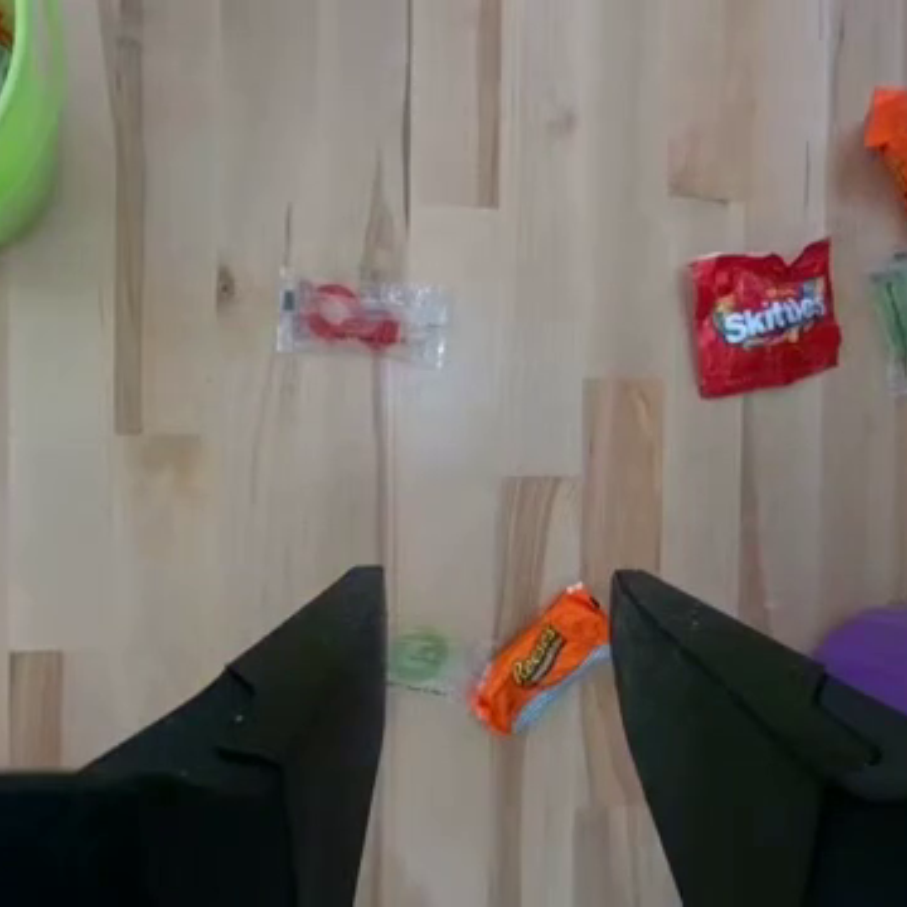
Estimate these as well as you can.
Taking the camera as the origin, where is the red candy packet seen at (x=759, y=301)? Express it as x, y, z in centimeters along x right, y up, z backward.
(16.4, 7.9, -40.2)
